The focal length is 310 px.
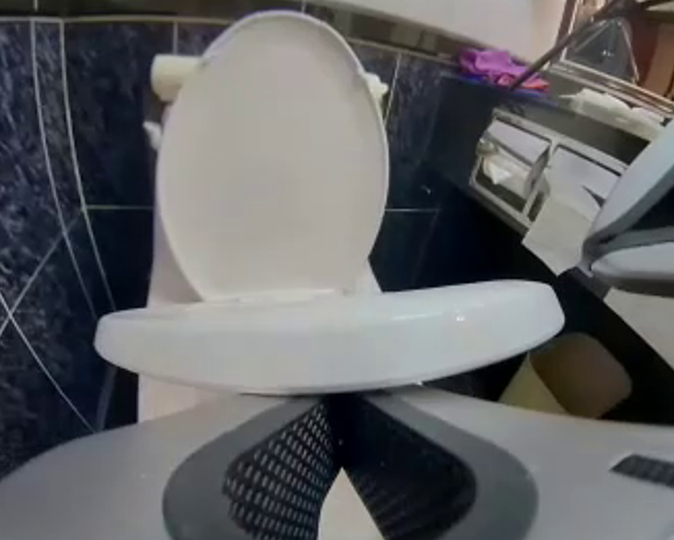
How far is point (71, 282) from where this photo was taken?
1.817ft

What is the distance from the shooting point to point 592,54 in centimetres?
60.1

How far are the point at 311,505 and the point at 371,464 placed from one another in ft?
0.086

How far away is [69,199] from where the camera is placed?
1.720ft

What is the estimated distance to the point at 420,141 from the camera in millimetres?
722

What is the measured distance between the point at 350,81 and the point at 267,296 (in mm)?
365

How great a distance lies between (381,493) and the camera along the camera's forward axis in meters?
0.094

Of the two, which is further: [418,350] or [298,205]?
[298,205]

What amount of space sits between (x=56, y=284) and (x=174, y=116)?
16.95 inches

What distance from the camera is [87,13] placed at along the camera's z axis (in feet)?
1.169

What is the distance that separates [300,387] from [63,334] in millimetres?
685

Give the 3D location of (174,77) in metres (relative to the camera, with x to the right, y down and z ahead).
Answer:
(-0.279, -0.318, 0.429)

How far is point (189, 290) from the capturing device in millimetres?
501

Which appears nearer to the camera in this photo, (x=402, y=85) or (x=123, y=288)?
(x=402, y=85)

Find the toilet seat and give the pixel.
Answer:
(333,332)

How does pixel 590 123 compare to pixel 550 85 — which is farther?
pixel 550 85

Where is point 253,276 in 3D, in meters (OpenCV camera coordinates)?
(-0.136, 0.012, 0.503)

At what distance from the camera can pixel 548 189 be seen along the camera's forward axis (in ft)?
1.412
